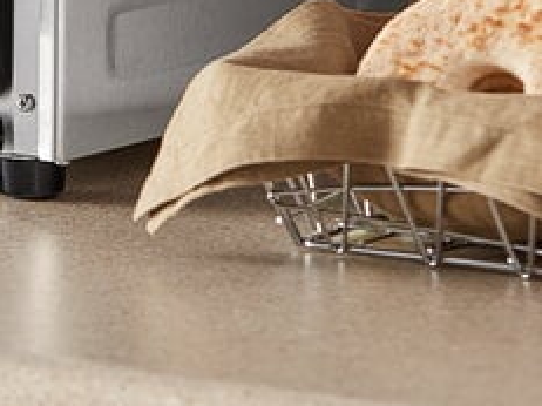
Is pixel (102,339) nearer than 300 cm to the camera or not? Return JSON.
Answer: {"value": true}
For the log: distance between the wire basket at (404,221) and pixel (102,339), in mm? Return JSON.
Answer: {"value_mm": 146}
